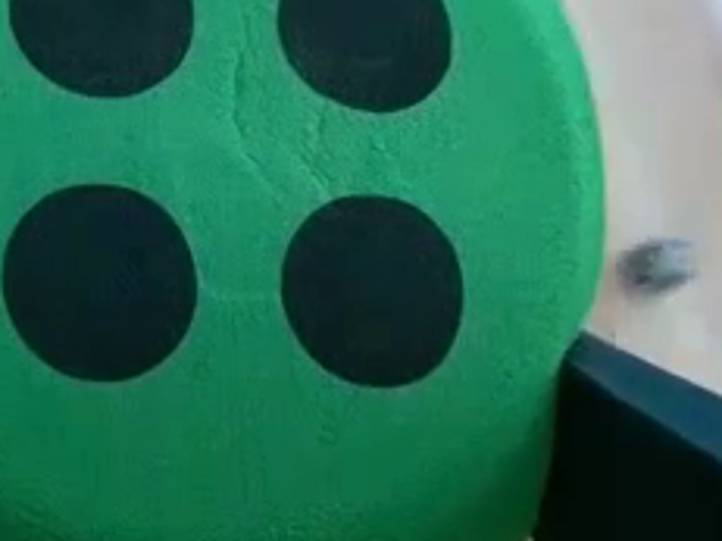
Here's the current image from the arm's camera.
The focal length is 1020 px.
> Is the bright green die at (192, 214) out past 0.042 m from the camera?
yep
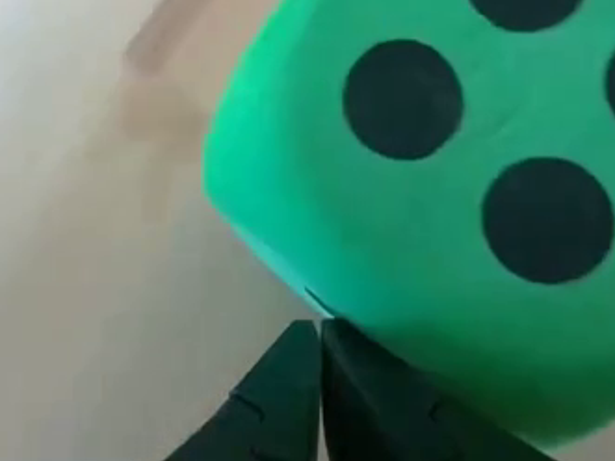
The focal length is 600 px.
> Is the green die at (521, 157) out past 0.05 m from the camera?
yep
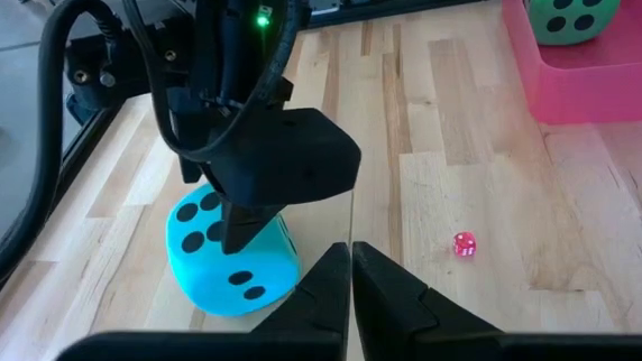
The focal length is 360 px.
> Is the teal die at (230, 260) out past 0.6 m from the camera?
nope
